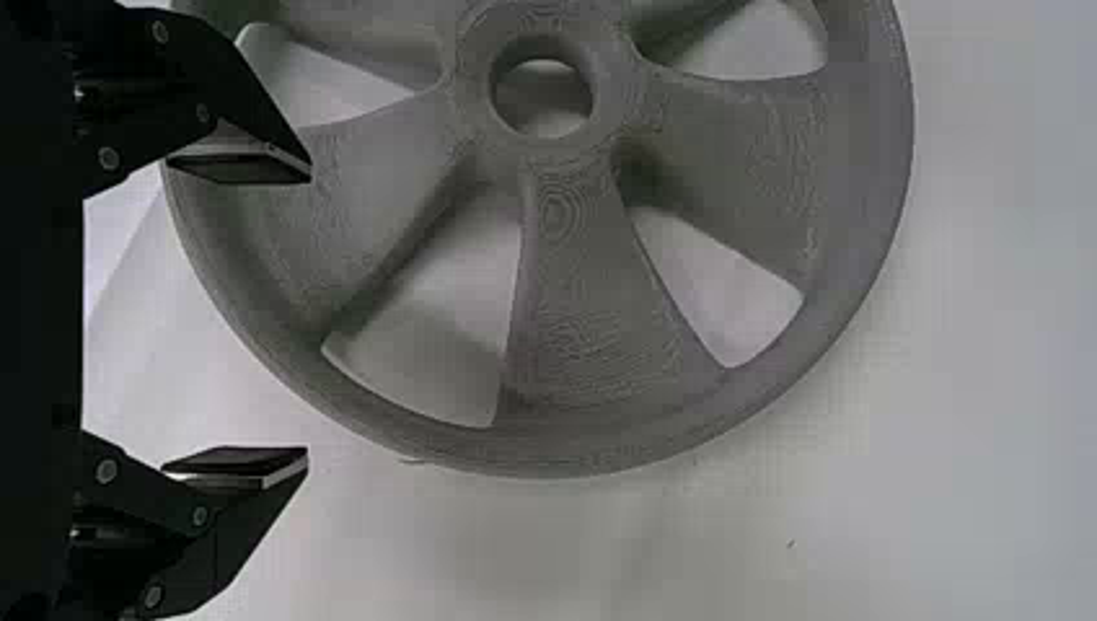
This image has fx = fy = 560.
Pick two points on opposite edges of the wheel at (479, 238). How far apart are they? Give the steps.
Actual size: about 26.1 cm
Edge pixels: (182, 238), (891, 238)
Size in the image = 891 - 182 = 709 px
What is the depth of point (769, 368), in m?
0.204
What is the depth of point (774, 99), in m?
0.232
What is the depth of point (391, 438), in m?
0.194
